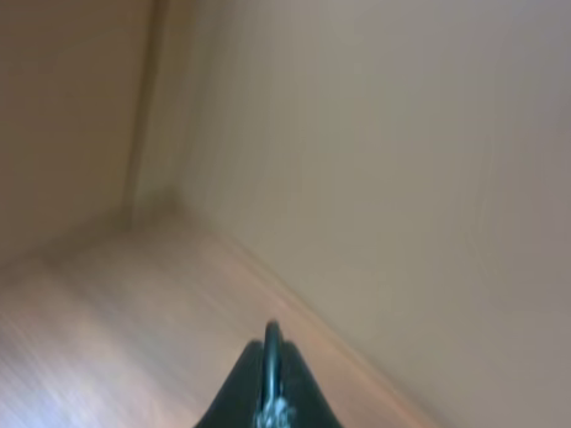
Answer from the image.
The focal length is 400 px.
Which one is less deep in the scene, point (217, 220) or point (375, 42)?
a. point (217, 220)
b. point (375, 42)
b.
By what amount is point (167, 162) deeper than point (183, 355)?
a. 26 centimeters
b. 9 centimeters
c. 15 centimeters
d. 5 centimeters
c.
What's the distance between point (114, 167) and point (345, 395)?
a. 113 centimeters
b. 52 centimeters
b.
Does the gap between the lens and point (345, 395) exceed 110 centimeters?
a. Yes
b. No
b.
